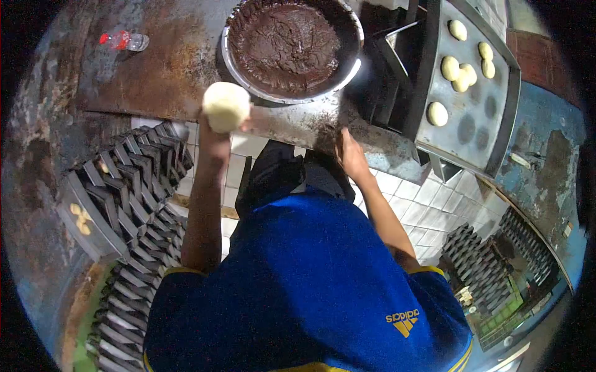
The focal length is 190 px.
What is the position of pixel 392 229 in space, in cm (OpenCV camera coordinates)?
(22.3, 9.5, 41.0)

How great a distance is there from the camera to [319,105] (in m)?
0.564

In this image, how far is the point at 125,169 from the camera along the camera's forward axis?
2.202 ft

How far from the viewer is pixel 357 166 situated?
469mm

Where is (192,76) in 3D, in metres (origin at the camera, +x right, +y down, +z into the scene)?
(-0.334, -0.357, 0.472)

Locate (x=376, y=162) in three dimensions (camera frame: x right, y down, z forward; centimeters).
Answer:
(29.5, -9.8, 68.2)

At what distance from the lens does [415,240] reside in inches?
81.97

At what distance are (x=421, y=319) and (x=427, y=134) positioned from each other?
1.301ft

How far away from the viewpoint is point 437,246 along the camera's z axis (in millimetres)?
2223

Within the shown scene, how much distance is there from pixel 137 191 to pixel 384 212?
1.047 m

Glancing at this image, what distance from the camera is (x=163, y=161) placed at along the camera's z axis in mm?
973

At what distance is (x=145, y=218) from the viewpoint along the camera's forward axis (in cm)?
77.0

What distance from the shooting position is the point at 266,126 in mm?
582

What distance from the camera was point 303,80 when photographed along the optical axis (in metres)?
0.487
